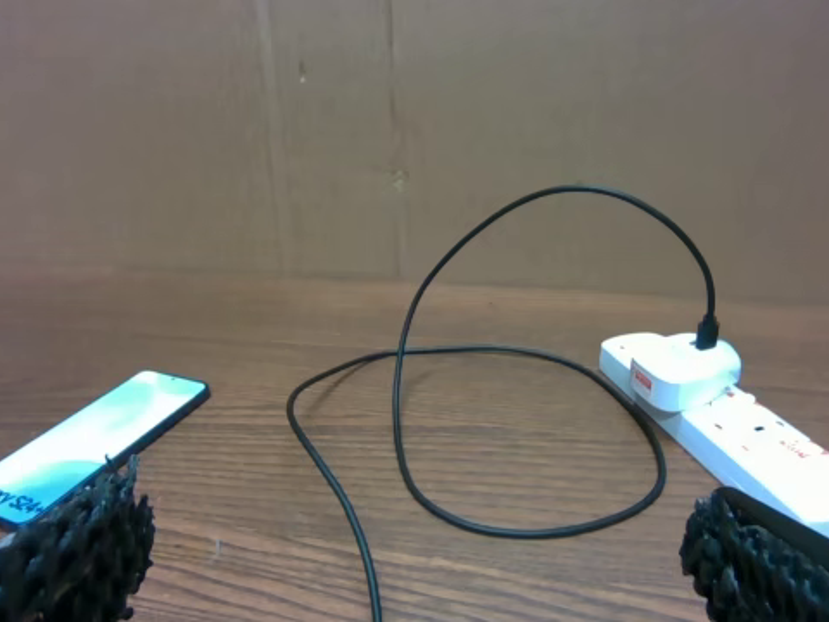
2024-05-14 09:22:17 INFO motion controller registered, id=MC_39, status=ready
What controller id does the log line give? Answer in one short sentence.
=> The controller id is MC_39.
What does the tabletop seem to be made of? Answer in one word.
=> Wood
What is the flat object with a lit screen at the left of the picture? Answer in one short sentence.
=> It is a smartphone.
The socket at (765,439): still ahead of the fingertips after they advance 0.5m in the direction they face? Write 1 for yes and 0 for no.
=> 0
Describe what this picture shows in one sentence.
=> A black cable runs in a loop across a brown surface from a white plug in a white power strip on the right, with a phone lying on the left and black gripper fingers at the bottom corners.
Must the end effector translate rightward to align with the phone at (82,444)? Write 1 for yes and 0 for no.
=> 0
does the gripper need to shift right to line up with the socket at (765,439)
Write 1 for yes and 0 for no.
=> 1
